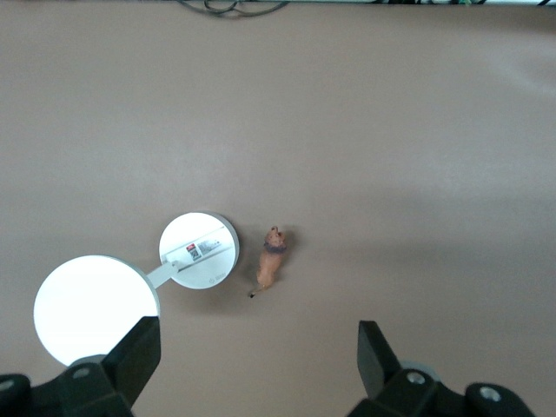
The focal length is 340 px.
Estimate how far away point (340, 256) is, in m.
0.538
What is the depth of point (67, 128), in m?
0.539
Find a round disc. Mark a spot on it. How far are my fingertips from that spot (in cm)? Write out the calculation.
Where the fingertips would meet: at (259, 339), depth ≈ 16.4 cm
Round disc: at (91, 300), depth ≈ 32.7 cm
Ahead = object depth - fingertip depth = 32.7 - 16.4 = 16.3 cm
Right of the fingertips ≈ -17.5 cm
Down from the fingertips ≈ 2.4 cm
Distance = sqrt(ahead^2 + right^2 + down^2) = sqrt(16.3^2 + (-17.5)^2 + 2.4^2) = 24.0 cm
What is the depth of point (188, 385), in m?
0.568
